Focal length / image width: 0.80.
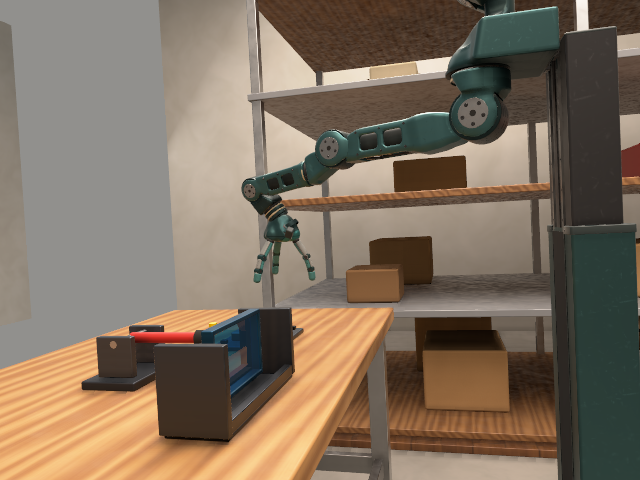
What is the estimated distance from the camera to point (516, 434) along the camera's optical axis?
2.34 meters

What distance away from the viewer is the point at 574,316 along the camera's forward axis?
959mm

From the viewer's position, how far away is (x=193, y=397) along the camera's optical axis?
2.399 ft

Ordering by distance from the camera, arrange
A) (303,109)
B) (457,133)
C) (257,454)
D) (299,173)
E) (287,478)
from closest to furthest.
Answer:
1. (287,478)
2. (257,454)
3. (457,133)
4. (299,173)
5. (303,109)

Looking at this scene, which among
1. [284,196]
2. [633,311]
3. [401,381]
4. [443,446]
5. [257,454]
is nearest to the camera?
[257,454]

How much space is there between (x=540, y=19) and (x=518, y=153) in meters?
4.03

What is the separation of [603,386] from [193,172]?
5.03 m

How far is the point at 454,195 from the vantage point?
7.760 ft

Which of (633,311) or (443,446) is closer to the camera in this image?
(633,311)

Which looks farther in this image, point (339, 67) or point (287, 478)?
point (339, 67)

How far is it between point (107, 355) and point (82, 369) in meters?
0.20

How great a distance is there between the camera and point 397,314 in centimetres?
245.0

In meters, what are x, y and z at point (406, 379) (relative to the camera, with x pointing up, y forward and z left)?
(-0.874, 3.230, -0.542)

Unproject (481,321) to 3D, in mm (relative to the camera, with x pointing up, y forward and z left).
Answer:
(-516, 3265, -1023)

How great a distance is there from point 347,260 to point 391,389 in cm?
220.6

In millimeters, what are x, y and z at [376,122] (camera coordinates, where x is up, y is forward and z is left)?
(757, 3319, -364)

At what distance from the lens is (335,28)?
311.2cm

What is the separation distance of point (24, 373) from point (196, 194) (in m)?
4.46

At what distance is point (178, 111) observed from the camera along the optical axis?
5520 millimetres

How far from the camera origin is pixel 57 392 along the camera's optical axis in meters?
1.01

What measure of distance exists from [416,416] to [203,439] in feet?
6.82

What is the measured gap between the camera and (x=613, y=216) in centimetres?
94.5

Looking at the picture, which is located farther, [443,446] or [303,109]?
[303,109]
